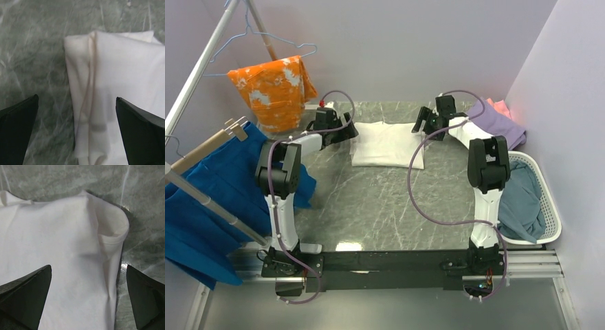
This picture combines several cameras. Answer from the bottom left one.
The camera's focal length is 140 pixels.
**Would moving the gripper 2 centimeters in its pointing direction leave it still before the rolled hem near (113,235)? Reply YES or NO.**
YES

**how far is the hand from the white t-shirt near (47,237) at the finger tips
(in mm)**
67 millimeters from the fingertips.

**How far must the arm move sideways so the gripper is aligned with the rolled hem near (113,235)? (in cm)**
Probably 2.7 centimeters to the right.

